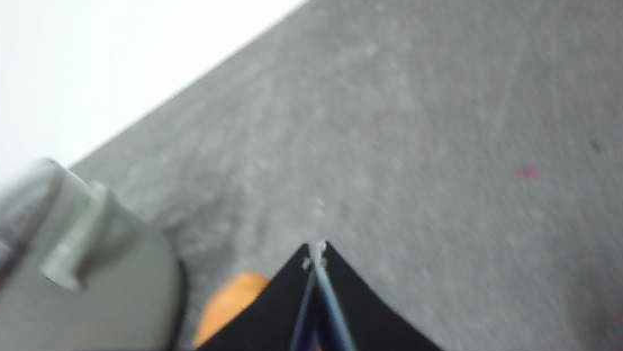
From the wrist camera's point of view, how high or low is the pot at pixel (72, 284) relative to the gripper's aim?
In the gripper's frame, the pot at pixel (72, 284)'s up/down displacement from the approach line is 11.4cm down.
